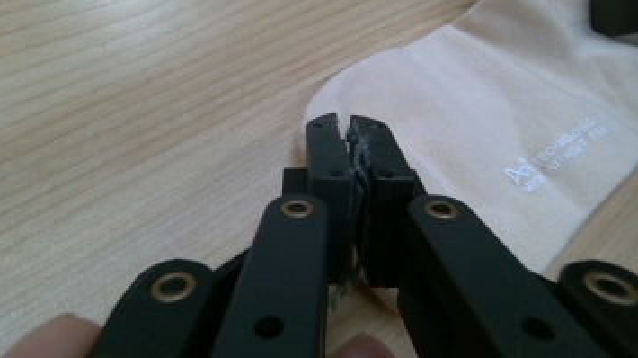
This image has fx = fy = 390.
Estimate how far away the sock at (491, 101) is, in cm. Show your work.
Actual span ≈ 8.3 cm
Opposite edges: (423, 38), (600, 202)
Span in the image = √((600 - 423)² + (202 - 38)²) = 241 px
Depth = focal length × actual span / span in the image = 390 × 8.3 / 241 = 13.4 cm
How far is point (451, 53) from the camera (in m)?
0.147
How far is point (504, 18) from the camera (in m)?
0.155
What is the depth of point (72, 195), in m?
0.104
